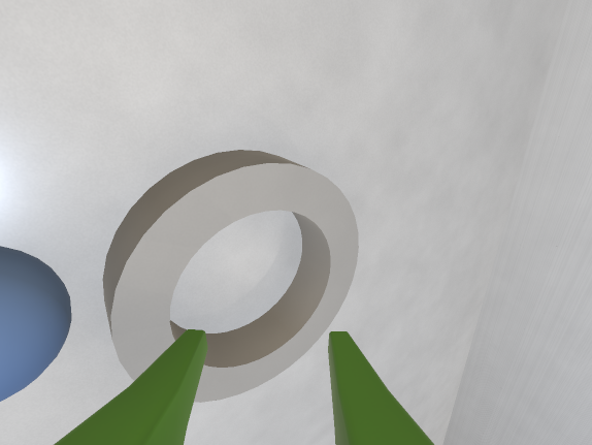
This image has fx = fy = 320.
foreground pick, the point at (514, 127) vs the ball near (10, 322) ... the ball near (10, 322)
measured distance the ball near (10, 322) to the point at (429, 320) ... 0.317 m
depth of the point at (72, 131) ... 0.098 m
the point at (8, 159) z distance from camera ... 0.092 m
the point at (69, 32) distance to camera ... 0.090 m
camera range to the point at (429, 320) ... 0.310 m
